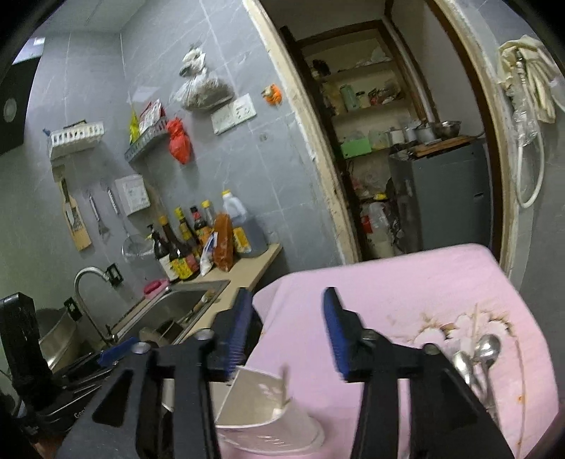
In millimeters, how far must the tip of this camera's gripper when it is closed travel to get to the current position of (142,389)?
96

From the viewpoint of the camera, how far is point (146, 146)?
721 millimetres

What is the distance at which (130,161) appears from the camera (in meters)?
0.779

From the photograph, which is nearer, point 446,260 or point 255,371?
point 255,371

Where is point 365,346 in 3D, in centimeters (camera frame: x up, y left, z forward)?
(-4.0, -3.0, 6.9)

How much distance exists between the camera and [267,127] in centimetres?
65.4

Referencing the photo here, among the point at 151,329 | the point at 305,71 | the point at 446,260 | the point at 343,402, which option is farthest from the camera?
the point at 305,71

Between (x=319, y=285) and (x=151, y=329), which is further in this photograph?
(x=151, y=329)

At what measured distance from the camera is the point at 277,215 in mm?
783

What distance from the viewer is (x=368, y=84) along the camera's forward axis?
4.889 ft

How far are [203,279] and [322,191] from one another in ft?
1.726

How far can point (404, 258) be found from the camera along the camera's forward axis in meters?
0.411

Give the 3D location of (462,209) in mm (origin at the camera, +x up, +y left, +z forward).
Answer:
(151, -939, 849)

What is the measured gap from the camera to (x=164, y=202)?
93.8cm

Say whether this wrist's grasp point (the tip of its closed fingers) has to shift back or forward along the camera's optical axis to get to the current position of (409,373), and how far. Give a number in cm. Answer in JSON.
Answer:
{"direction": "back", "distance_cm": 7.3}

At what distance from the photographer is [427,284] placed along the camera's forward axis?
0.338m

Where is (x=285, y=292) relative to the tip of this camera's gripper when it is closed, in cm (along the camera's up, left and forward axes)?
(-7.8, -0.1, 32.0)

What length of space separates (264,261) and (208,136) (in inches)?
20.26

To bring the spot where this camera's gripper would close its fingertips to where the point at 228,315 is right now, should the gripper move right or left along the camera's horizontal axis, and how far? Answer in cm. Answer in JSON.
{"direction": "left", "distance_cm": 2.6}

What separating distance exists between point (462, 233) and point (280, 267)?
3.321ft

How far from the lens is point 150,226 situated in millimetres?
761

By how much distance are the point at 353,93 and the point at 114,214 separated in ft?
6.403

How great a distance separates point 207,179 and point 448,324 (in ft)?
2.876

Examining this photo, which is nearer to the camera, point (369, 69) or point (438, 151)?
point (438, 151)

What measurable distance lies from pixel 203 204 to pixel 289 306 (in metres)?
0.584

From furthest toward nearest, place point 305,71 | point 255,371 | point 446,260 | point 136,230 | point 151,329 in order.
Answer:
point 305,71 > point 136,230 > point 151,329 > point 446,260 > point 255,371

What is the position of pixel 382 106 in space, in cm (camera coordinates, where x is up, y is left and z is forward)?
(116.0, -86.8, 150.3)
